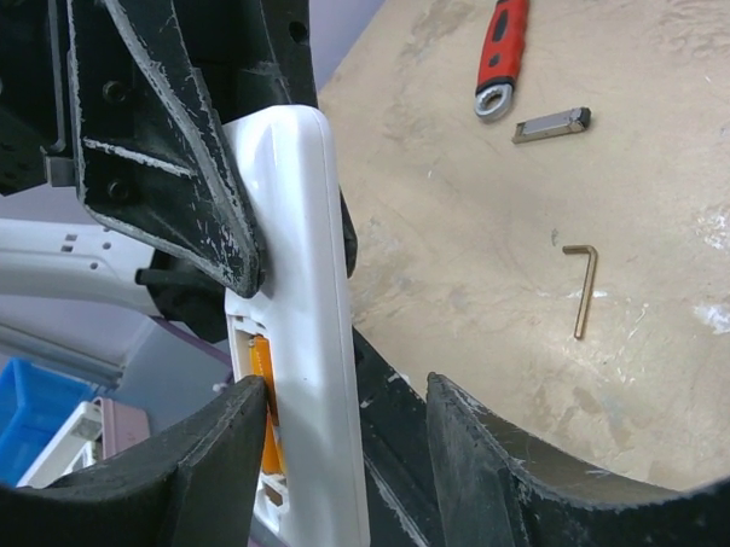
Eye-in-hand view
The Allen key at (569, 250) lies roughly 23.9 cm from the fingertips.
